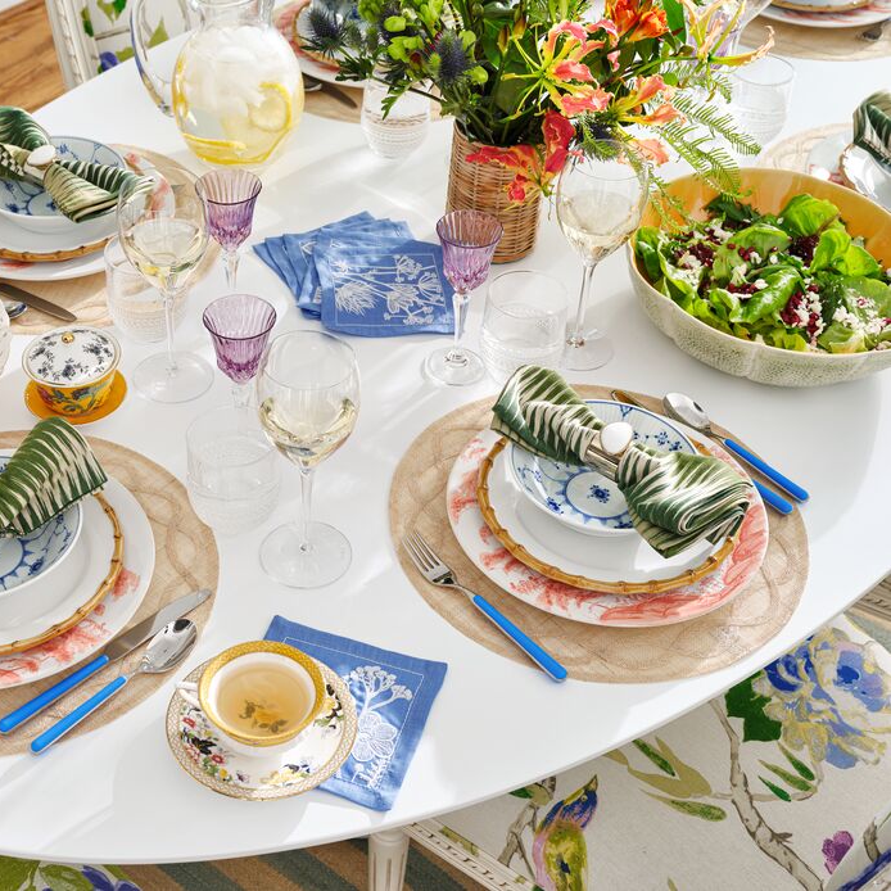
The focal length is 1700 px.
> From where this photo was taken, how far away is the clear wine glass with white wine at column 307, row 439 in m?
1.4 m.
